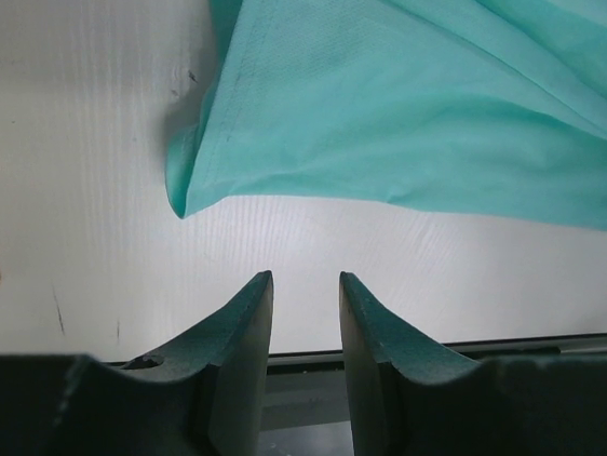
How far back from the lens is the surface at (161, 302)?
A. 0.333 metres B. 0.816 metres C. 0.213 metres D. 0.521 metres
A.
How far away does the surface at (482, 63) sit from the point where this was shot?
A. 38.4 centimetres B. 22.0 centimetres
B.
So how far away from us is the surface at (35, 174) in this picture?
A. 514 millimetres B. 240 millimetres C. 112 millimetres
B.
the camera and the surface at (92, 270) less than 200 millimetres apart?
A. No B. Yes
A.
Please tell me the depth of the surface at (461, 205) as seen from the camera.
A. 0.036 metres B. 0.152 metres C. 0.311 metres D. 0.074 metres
C.
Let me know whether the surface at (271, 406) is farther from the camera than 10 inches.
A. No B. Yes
B.
